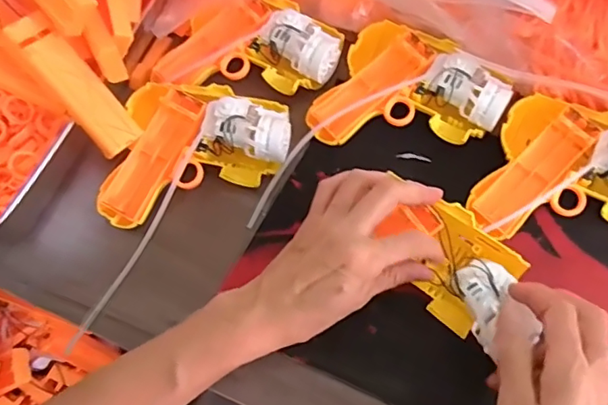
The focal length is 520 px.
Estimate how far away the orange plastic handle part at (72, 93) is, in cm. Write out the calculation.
Edges: (16, 22), (130, 146)
True size ≈ 12.3 cm
Apparent size = √((130 − 16)² + (146 − 22)²) = 168 px
Distance = focal length × true size ÷ apparent size = 520 × 12.3 ÷ 168 = 38.1 cm
